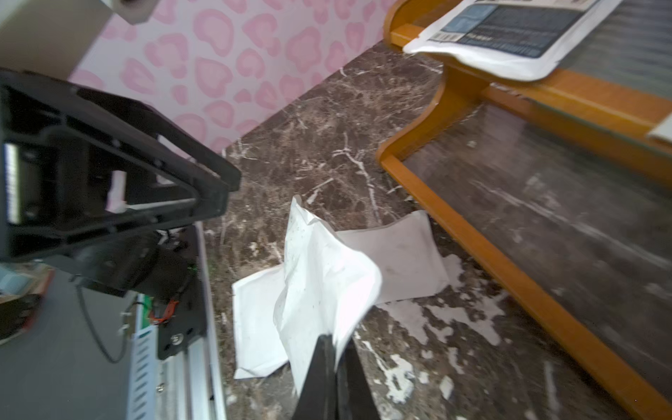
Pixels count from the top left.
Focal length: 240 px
Operator: How far would I have to move to get from the spot at (346, 159) to the spot at (563, 163) in a straight line, in centimeters?
Robot: 27.1 cm
Operator: Say which is nearer to the lens: the spot at (614, 104) or the spot at (475, 363).
Robot: the spot at (614, 104)
Operator: Estimate depth: the spot at (564, 52). (Unit: centimeters)
Robot: 13.9 cm
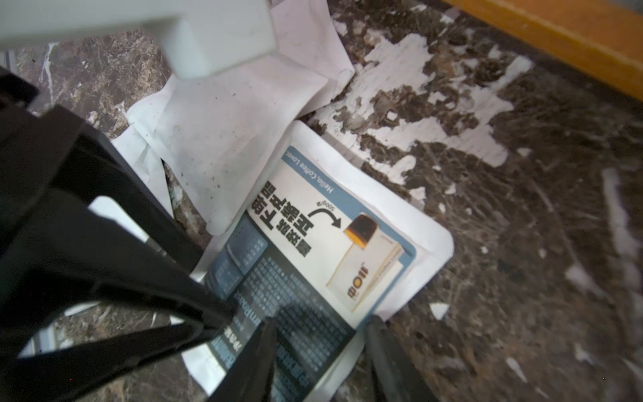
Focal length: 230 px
Operator: How far would I have to move to get from the spot at (356, 185) to the spot at (408, 200) in a straight line, in centimeters?
Robot: 2.6 cm
Operator: Say which is nearer to the lens: the spot at (531, 360) or the spot at (310, 88).
Robot: the spot at (531, 360)
Operator: Estimate depth: the spot at (356, 185). (Unit: centimeters)
Robot: 11.6 cm
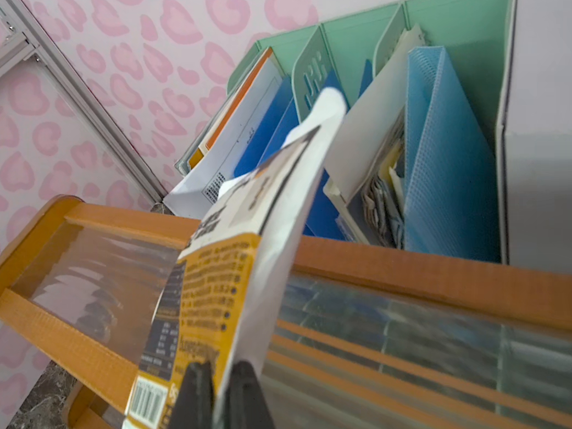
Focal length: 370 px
Operator: How far would I have to move to get from the spot at (252, 313) to the spot at (554, 54) in a straight line, in centimeters?
Robot: 24.6 cm
Operator: Say which is nearer to the lens: the spot at (252, 313) or the spot at (181, 127).
Robot: the spot at (252, 313)
Operator: Estimate depth: the spot at (80, 129). (Unit: centimeters)
Robot: 65.0 cm
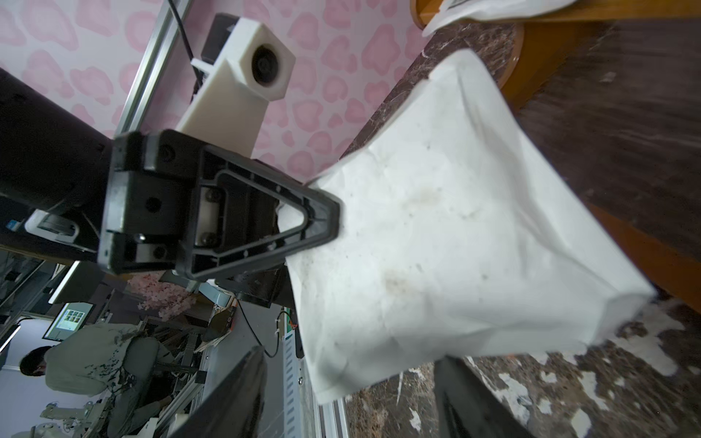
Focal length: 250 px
Operator: How far would I have to move to get from the spot at (238, 421) to the spot at (284, 318) in a straight line, in centimeters?
Robot: 44.3 cm
Operator: Say which is nearer to the lens: the spot at (321, 43) or the spot at (624, 345).
Robot: the spot at (624, 345)
Operator: Estimate depth: the spot at (305, 48). (Unit: centimeters)
Robot: 51.6 cm
